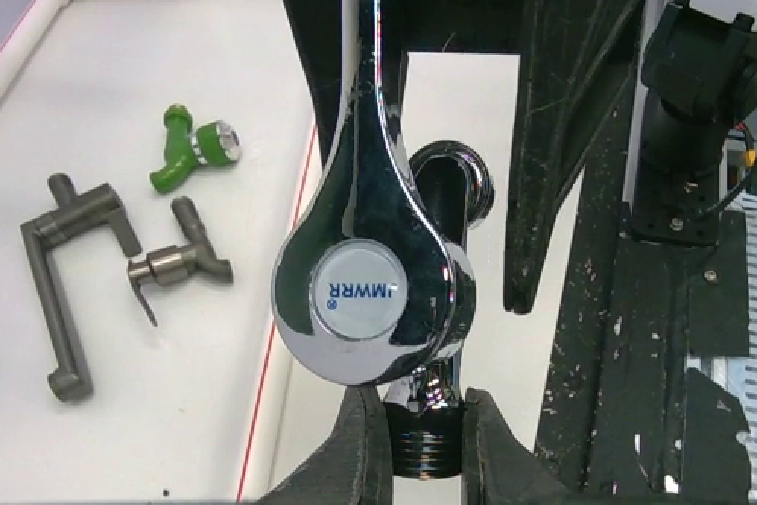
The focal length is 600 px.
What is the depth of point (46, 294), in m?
0.468
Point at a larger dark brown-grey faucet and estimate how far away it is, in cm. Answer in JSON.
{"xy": [50, 297], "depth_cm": 46.8}
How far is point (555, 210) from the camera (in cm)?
13.7
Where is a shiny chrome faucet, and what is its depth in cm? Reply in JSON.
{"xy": [371, 286], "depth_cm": 10.6}
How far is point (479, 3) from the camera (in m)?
0.151
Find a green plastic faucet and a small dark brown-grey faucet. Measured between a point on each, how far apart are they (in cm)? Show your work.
Green plastic faucet: pixel (196, 145), depth: about 54.9 cm
Small dark brown-grey faucet: pixel (178, 263), depth: about 48.2 cm
Gap across the image: about 11.8 cm
Depth gap = 54.9 - 48.2 = 6.7 cm
Total distance = sqrt(gap across the image^2 + depth gap^2) = sqrt(11.8^2 + 6.7^2) = 13.6 cm
